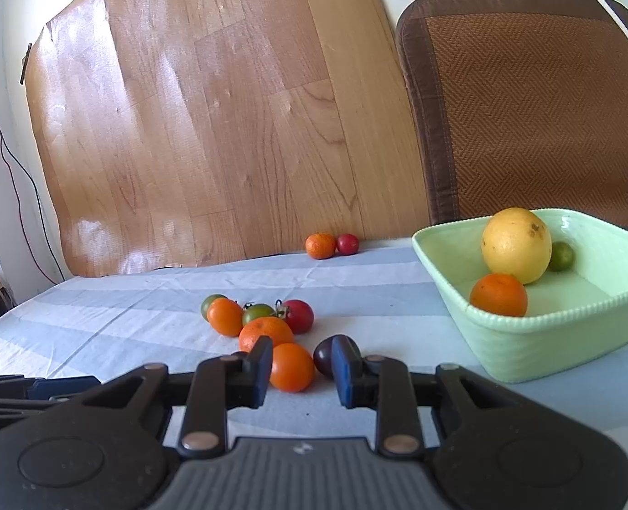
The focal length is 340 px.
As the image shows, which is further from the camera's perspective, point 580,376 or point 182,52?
point 182,52

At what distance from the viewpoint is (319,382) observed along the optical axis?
204 millimetres

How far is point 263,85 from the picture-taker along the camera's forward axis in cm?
41.0

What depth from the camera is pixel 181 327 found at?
31.1 centimetres

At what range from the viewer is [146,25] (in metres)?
0.40

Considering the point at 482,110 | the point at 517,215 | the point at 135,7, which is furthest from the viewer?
the point at 135,7

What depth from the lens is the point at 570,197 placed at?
341 mm

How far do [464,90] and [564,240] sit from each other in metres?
0.20

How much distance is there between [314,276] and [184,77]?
35.0 cm

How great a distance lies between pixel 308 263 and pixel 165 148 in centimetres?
29.6

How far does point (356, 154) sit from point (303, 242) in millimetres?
145

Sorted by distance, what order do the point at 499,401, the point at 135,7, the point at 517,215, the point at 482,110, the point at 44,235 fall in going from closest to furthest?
the point at 499,401 → the point at 517,215 → the point at 482,110 → the point at 135,7 → the point at 44,235

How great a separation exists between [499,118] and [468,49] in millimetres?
87

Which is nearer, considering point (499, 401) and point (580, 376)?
point (499, 401)

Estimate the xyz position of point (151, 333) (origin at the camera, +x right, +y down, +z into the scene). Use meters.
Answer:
(-0.165, 0.079, 0.311)

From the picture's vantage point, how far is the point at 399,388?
0.262 ft

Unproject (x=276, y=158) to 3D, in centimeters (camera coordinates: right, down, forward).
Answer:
(-5.0, -13.1, 44.6)

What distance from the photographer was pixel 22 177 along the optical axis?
1.972 ft

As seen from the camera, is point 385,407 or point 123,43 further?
point 123,43

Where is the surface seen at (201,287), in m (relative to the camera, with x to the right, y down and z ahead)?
(-0.144, 0.042, 0.418)

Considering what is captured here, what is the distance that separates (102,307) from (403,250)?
420 mm

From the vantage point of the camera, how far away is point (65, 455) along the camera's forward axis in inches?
1.55

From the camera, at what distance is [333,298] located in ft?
1.03
